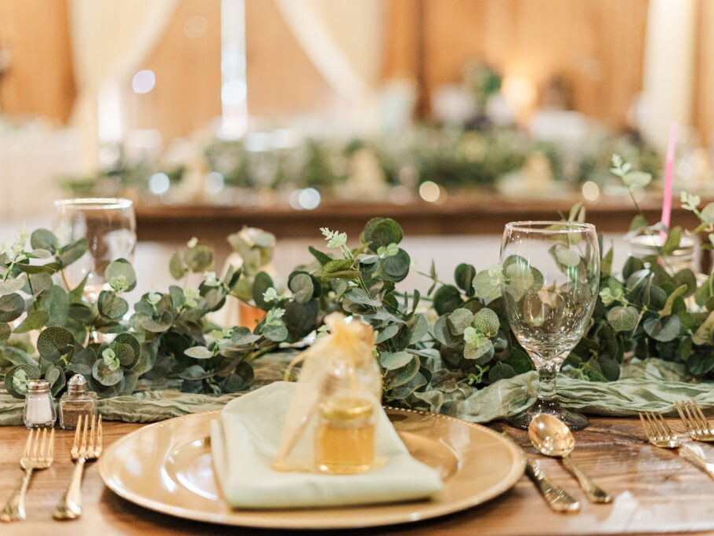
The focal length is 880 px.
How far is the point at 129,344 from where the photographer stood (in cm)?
95

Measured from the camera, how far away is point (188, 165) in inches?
145

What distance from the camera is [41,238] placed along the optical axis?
1.05 metres

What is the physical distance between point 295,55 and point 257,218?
22.3ft

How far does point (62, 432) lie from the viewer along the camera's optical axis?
0.87 metres

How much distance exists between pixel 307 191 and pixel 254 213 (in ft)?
2.87

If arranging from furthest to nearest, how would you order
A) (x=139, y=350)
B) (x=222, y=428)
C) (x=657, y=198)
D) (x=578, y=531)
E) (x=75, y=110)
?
(x=75, y=110) > (x=657, y=198) > (x=139, y=350) > (x=222, y=428) > (x=578, y=531)

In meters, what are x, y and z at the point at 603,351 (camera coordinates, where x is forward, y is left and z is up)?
(1.03, -0.29, -0.10)

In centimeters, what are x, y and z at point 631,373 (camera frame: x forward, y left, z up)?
(103, -32, -12)

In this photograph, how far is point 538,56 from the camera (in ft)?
31.7

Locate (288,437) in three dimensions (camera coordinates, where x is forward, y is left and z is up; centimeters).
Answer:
(71, 6, -14)

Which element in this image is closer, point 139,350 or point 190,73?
point 139,350

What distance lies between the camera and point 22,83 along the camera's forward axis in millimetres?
8286

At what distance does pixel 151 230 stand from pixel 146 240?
40 mm

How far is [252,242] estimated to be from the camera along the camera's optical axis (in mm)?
1188

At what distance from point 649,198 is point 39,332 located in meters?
2.57

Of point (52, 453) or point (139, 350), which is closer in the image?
point (52, 453)

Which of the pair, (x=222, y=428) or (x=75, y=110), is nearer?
(x=222, y=428)

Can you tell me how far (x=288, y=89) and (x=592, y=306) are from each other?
878cm

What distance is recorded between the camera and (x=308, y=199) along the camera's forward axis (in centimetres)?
328

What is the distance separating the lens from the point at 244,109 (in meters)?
9.20

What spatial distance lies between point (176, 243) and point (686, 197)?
2115mm

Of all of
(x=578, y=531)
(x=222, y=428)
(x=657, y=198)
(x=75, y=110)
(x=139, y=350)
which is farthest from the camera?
(x=75, y=110)
